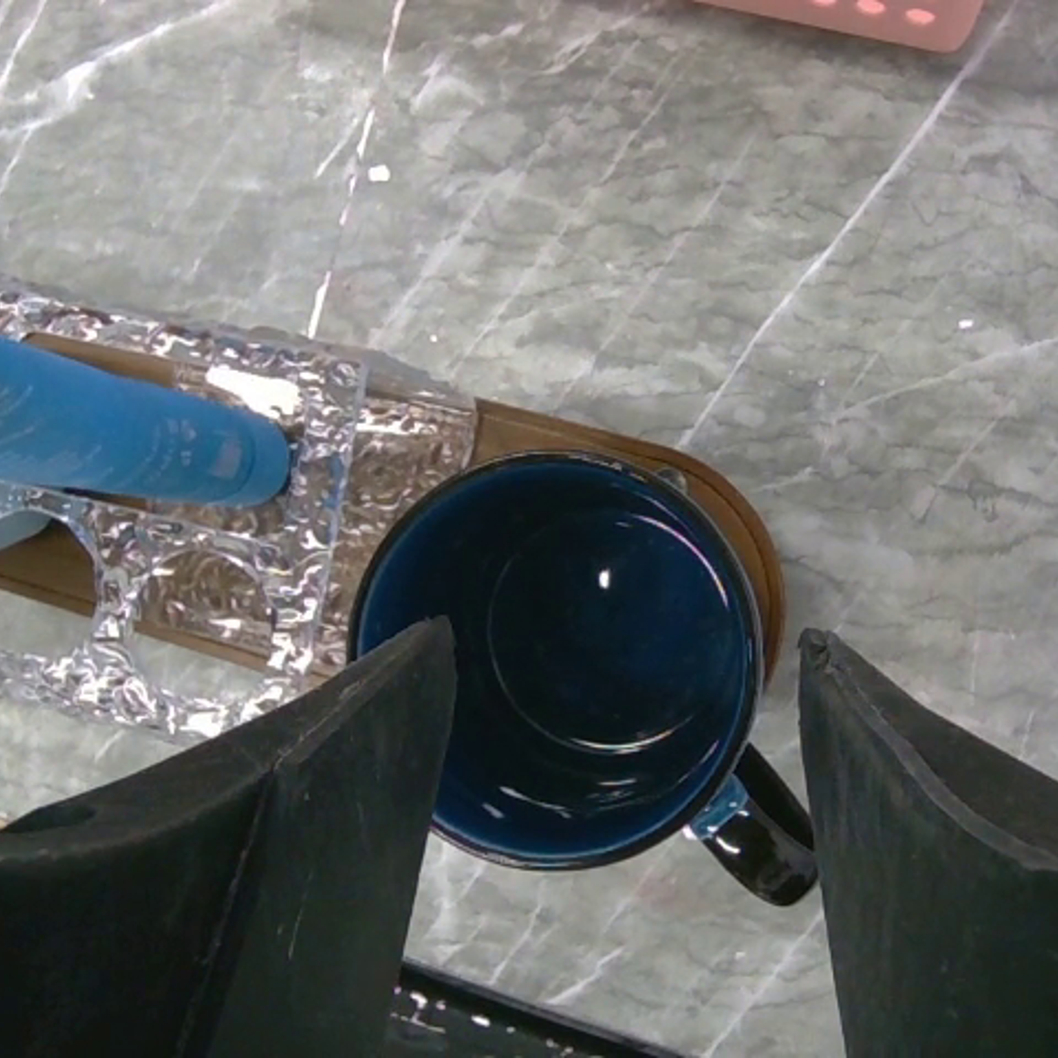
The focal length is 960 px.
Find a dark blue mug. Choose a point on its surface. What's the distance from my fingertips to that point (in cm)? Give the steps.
Where the fingertips would meet: at (619, 645), depth ~ 14.9 cm
Dark blue mug: at (571, 560), depth ~ 27.4 cm
Ahead = object depth - fingertip depth = 27.4 - 14.9 = 12.5 cm
Right of the fingertips ~ -1.8 cm
Down from the fingertips ~ -0.8 cm
Distance = sqrt(ahead**2 + right**2 + down**2) = sqrt(12.5**2 + (-1.8)**2 + (-0.8)**2) = 12.7 cm
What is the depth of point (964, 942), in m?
0.07
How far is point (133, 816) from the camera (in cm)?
7.4
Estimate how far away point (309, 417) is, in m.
0.21
